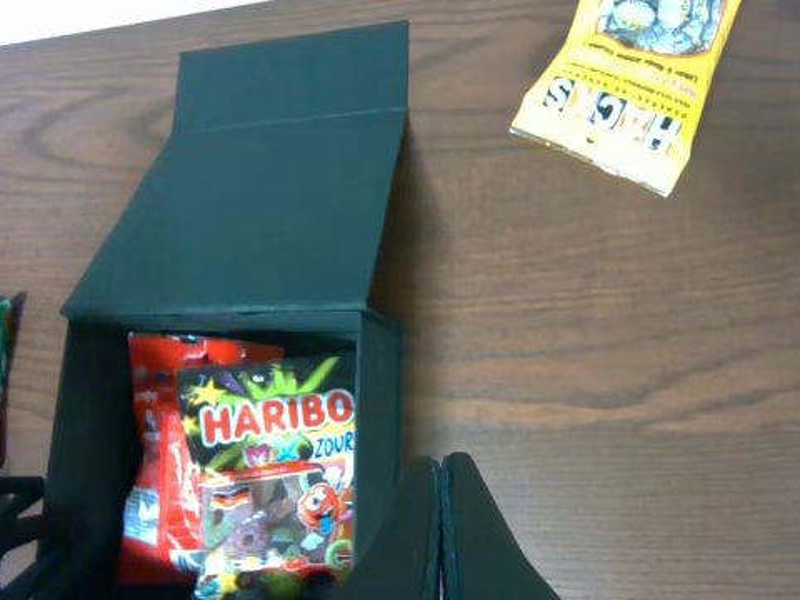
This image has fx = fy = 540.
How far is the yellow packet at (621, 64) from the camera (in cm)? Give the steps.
Physical size ≈ 9.8 cm
Edge pixels: (566, 41), (703, 98)
Apparent size = sqrt((703 - 566)^2 + (98 - 41)^2) = 148 px
Distance = focal length * physical size / apparent size = 540 * 9.8 / 148 = 35.8 cm
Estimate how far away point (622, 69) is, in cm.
35.0
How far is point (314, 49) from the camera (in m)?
0.433
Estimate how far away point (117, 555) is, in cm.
34.8
